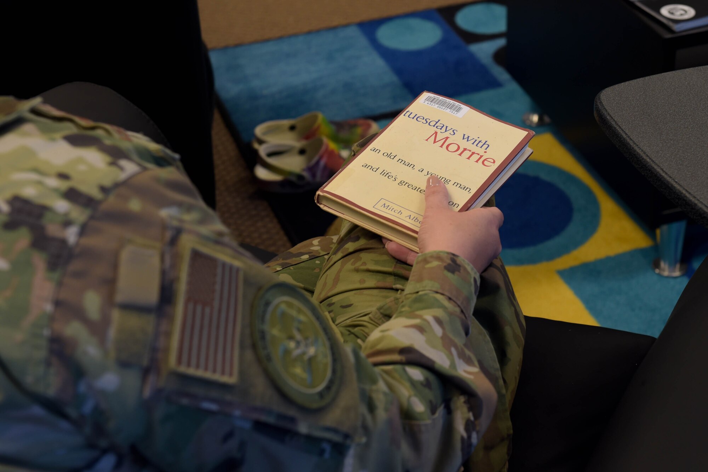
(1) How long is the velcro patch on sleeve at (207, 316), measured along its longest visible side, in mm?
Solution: about 81 millimeters
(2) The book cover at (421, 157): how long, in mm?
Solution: about 203 millimeters
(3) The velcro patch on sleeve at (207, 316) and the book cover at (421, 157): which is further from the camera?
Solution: the book cover
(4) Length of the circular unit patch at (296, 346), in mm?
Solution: about 88 millimeters
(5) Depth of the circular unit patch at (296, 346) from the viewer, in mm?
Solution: about 634 millimeters
